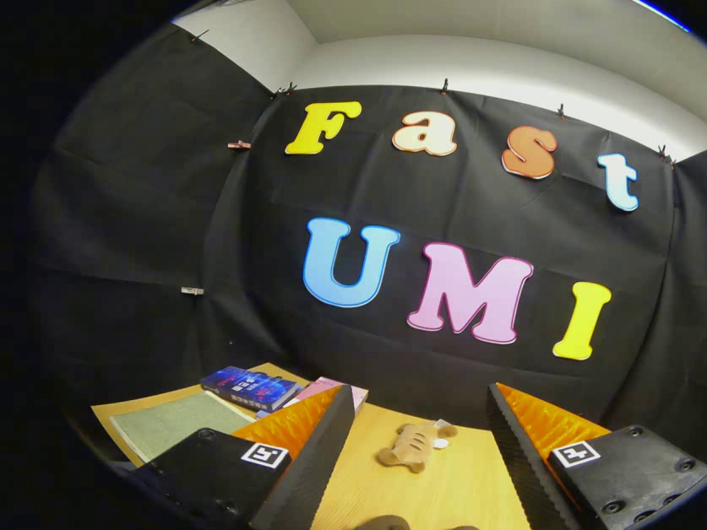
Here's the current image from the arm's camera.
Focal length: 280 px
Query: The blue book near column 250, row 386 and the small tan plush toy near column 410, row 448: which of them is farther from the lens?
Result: The blue book.
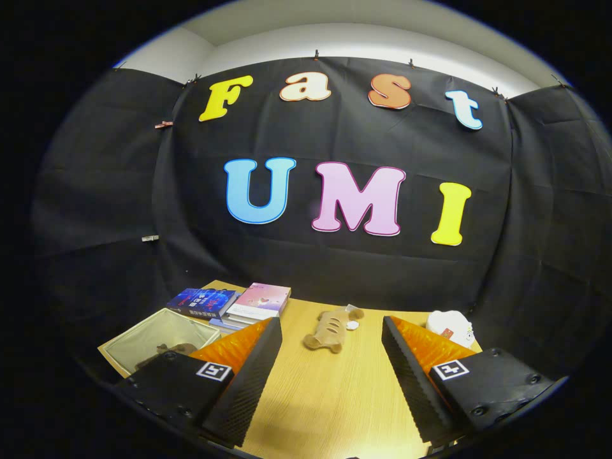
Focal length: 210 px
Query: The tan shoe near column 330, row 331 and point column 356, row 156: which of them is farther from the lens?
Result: Point column 356, row 156.
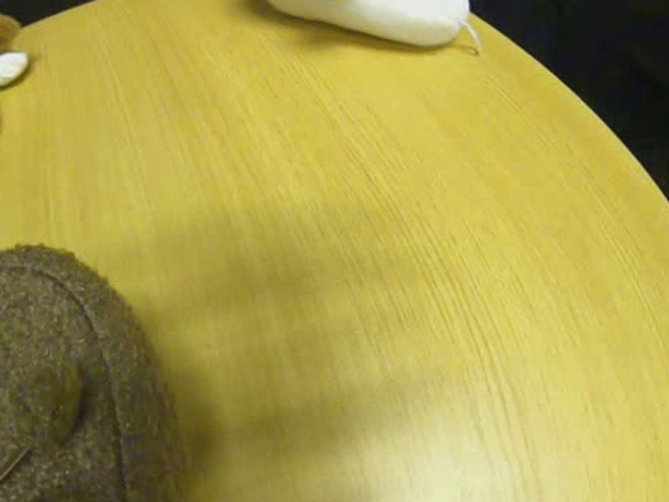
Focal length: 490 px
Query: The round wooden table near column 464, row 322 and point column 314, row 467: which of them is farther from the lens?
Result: The round wooden table near column 464, row 322.
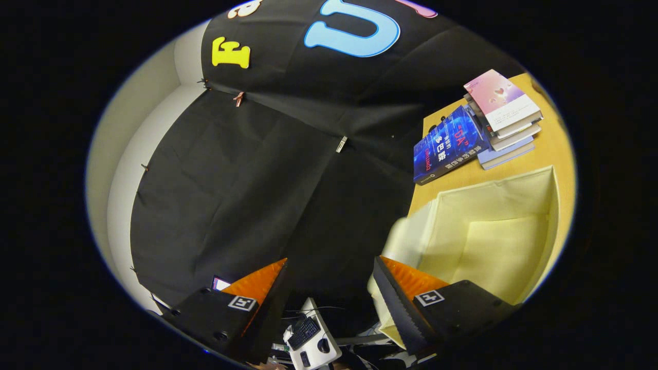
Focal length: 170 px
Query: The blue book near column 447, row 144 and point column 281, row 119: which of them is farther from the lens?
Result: Point column 281, row 119.
